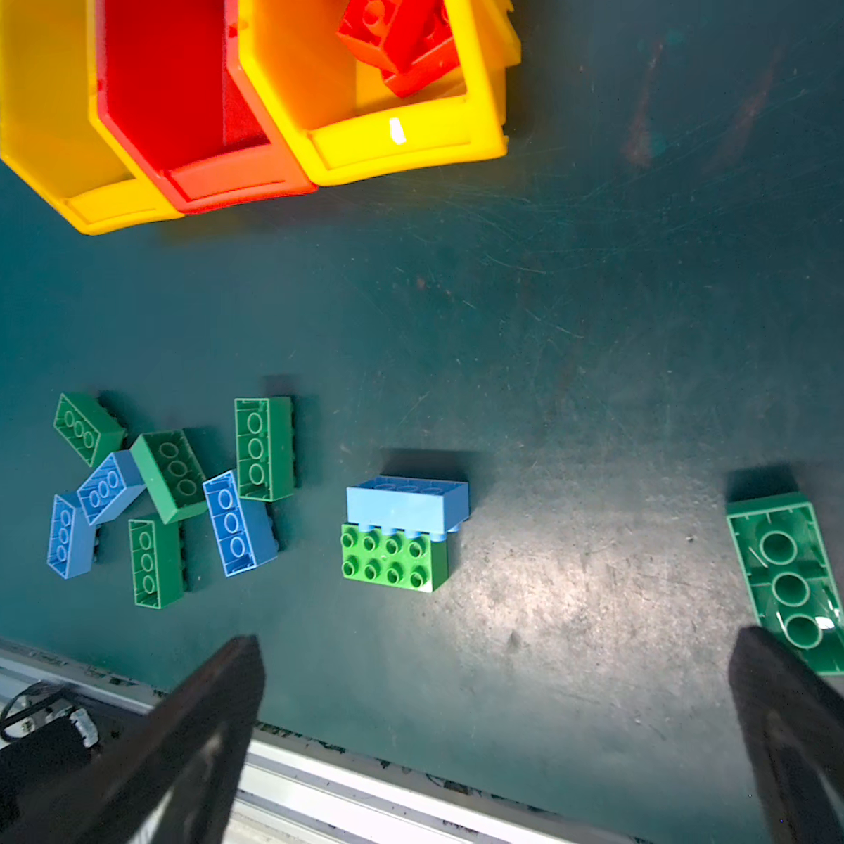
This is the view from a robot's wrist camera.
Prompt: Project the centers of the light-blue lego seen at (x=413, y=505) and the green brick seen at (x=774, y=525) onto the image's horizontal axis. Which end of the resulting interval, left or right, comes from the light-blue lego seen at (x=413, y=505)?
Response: Left

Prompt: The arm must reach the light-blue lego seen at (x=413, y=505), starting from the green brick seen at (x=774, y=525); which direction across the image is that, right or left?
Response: Left

